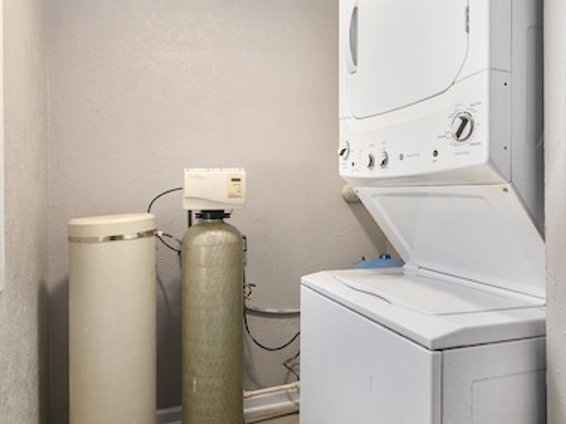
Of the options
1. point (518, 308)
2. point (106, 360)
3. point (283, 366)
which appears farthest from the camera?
point (283, 366)

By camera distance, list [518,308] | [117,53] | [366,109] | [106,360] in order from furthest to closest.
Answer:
[117,53] → [106,360] → [366,109] → [518,308]

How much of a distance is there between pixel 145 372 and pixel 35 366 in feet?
1.42

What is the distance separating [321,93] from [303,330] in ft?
5.07

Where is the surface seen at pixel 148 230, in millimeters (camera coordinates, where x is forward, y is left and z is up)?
(1897, 574, -76)

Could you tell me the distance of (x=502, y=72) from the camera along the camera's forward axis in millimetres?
947

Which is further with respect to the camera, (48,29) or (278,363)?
(278,363)

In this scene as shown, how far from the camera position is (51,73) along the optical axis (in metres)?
2.09

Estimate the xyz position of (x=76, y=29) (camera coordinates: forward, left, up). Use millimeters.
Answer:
(2100, 1002, 894)

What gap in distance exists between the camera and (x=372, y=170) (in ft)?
4.33

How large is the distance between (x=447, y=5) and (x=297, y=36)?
1.57m

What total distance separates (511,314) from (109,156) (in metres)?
1.90

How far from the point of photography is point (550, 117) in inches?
34.6

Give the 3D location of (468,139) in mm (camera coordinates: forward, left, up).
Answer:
(976, -417, 165)

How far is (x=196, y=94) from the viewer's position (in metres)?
2.30

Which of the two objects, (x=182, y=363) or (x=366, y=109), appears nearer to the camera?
(x=366, y=109)

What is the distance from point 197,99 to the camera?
231 centimetres

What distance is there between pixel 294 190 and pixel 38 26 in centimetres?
147

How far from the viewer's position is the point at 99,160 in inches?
85.6

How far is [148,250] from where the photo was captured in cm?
190

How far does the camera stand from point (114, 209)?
2.21 metres

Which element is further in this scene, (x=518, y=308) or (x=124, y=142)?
(x=124, y=142)

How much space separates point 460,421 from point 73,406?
5.06 feet
